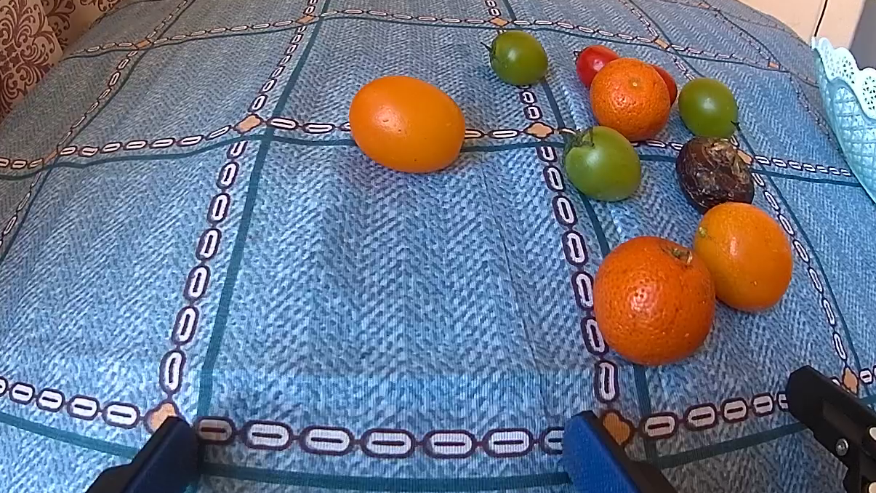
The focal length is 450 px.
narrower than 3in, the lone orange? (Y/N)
Y
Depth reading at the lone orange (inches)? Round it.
~6in
